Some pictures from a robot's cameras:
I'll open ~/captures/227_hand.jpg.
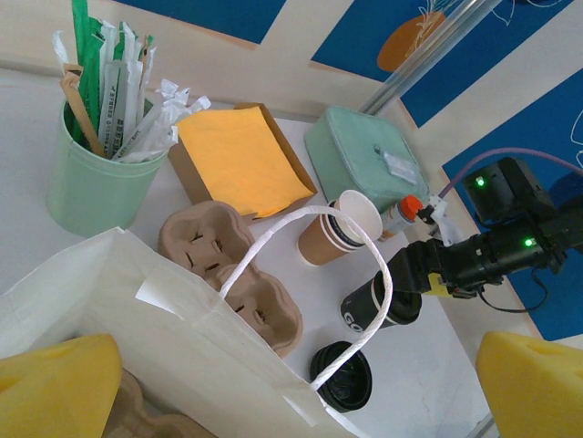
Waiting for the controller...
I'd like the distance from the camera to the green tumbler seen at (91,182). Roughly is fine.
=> about 35 cm
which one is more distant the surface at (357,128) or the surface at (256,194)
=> the surface at (357,128)
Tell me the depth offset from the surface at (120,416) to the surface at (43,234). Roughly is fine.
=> about 7 cm
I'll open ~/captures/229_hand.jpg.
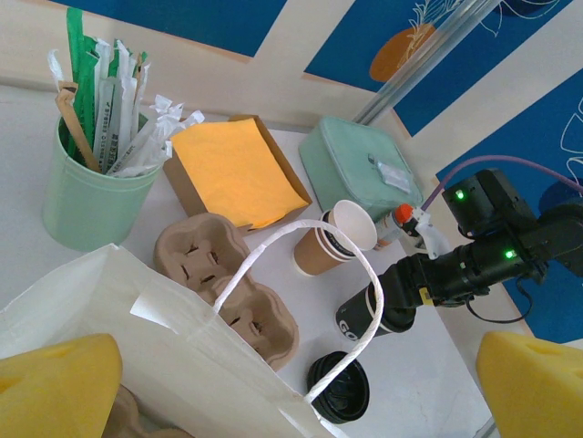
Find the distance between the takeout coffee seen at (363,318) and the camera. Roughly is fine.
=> about 54 cm
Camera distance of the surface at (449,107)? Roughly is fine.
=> about 81 cm
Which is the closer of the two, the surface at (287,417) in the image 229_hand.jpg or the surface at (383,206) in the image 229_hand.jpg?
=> the surface at (287,417) in the image 229_hand.jpg
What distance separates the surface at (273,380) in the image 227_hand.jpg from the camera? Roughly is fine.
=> about 23 cm
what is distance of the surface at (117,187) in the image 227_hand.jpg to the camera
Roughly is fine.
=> about 36 cm
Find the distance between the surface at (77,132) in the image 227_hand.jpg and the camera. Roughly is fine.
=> about 35 cm
